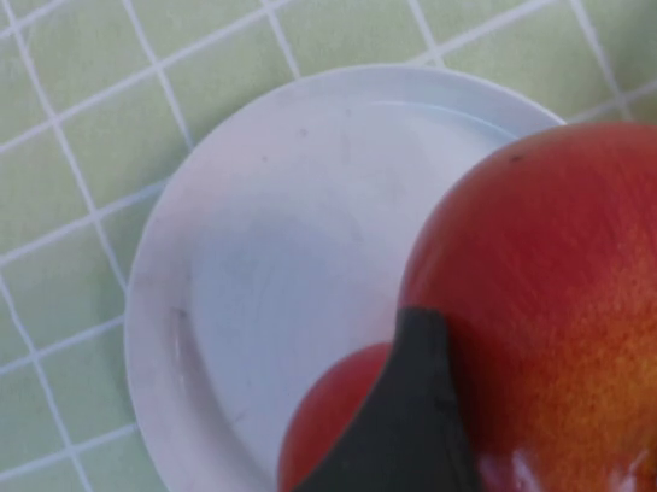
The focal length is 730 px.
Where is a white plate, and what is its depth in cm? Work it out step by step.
Position in the image: (282, 229)
Opposite edges: (143, 436), (428, 70)
Apparent span = √((428 - 143)² + (436 - 70)²) = 464 px
Real span ≈ 16.0 cm
Depth = focal length · real span / apparent span = 730 · 16.0 / 464 = 25.2 cm
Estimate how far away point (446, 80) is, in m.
0.231
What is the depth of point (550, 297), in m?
0.095
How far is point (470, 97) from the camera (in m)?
0.234
